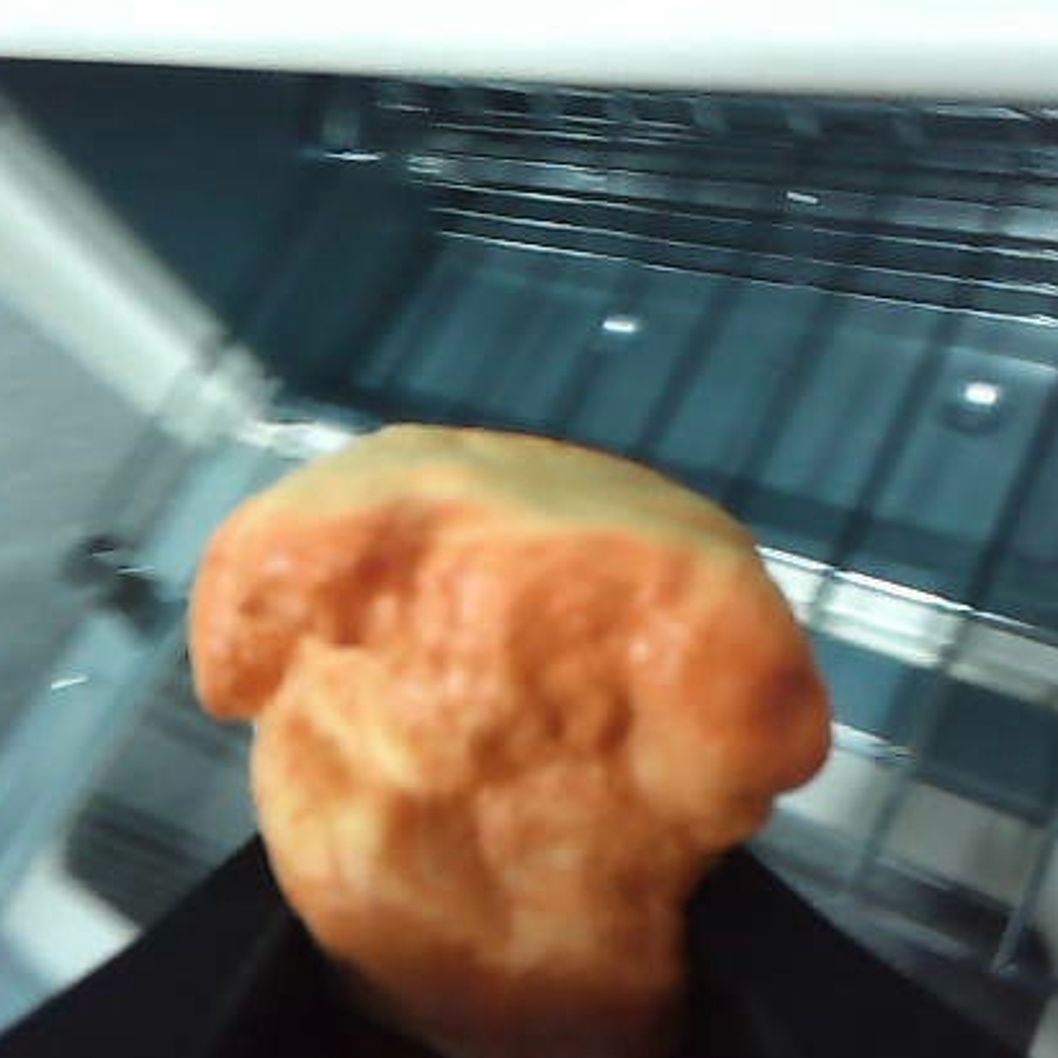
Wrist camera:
(1) how wide would u say the bread is
No need to be exact.
Solution: 43 millimeters
(2) At what distance from the camera does the bread appear? No need to be exact.
Solution: 80 millimeters
